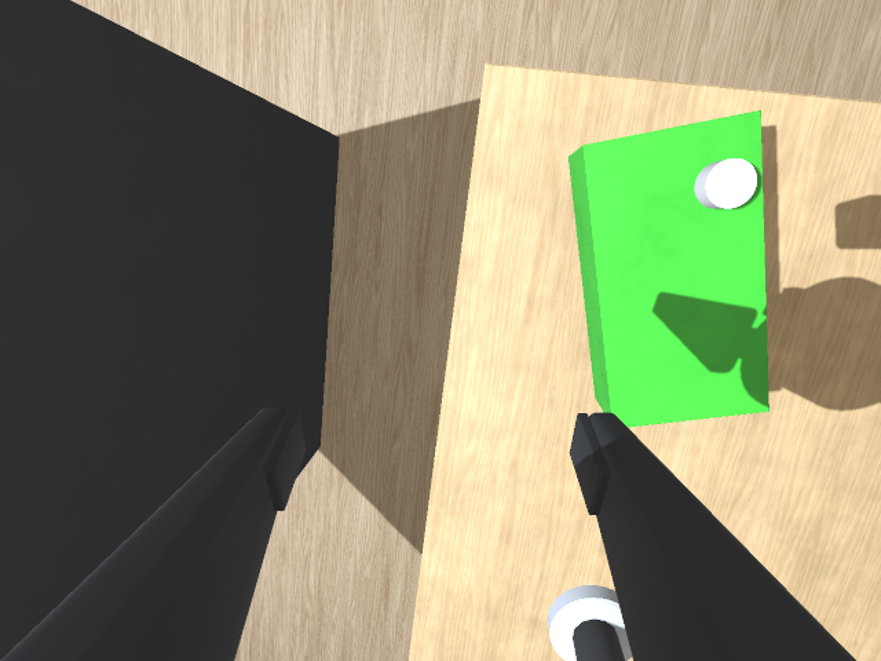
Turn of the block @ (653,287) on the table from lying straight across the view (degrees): 80
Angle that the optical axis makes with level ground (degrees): 75
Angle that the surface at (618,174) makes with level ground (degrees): 0
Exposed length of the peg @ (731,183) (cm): 1.8
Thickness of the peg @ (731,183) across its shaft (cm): 3.2
